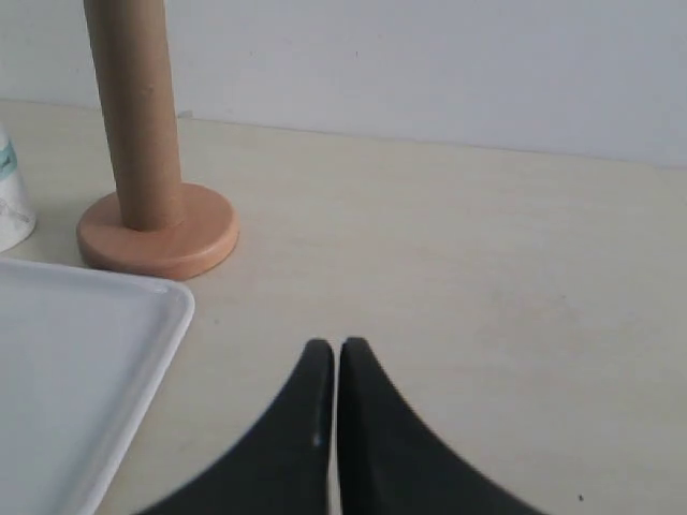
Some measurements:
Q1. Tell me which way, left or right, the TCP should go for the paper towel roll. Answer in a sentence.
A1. The lateral correction needed for the paper towel roll is to the left.

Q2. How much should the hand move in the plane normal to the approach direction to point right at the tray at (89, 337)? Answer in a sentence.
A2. The in-plane displacement from the gripper axis to the tray at (89, 337) amounts to 166 mm to the left and 117 mm down.

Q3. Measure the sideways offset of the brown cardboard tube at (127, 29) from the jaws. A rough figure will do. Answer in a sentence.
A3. To line the gripper up with the brown cardboard tube at (127, 29), it needs to move 135 mm to the left.

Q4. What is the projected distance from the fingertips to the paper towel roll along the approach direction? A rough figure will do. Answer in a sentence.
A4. The approach depth from the fingertips to the paper towel roll is about 315 mm.

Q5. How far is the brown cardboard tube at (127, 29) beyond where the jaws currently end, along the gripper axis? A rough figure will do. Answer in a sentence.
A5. In the pointing direction, the distance still to close between the jaws and the brown cardboard tube at (127, 29) is 269 mm.

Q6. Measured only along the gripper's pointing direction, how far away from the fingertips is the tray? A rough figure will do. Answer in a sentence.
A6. The fingertips would draw even with the tray after a forward move of 211 mm.

